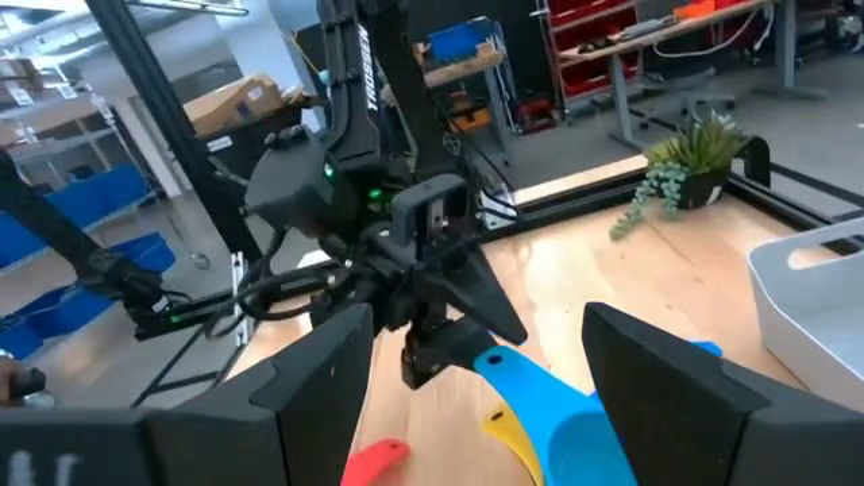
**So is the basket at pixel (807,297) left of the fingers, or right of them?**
Right

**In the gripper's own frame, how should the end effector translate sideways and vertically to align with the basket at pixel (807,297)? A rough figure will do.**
Right: 29 cm; down: 11 cm

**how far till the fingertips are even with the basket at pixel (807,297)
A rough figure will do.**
Approx. 22 cm

